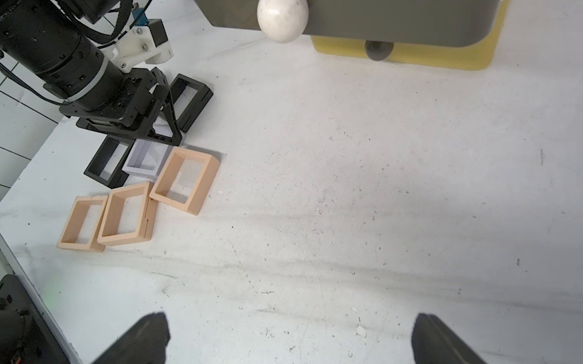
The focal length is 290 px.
> How far does the camera sit from the surface at (579, 23)?
A: 19.8 inches
B: 10.6 inches
B: 10.6 inches
> In this picture, how far from the camera is the surface at (491, 342)?
A: 21.9 inches
B: 8.4 inches
C: 13.5 inches
D: 35.5 inches
B: 8.4 inches
> Let me know the depth of the surface at (559, 86).
A: 15.9 inches
B: 10.1 inches
B: 10.1 inches
> Okay, the surface at (381, 322) versus the surface at (25, 199): which one's closer to the camera?
A: the surface at (25, 199)
B: the surface at (381, 322)
B: the surface at (381, 322)
> The surface at (1, 6) or the surface at (252, 151): which one is nearer the camera?
A: the surface at (1, 6)
B: the surface at (252, 151)
A: the surface at (1, 6)
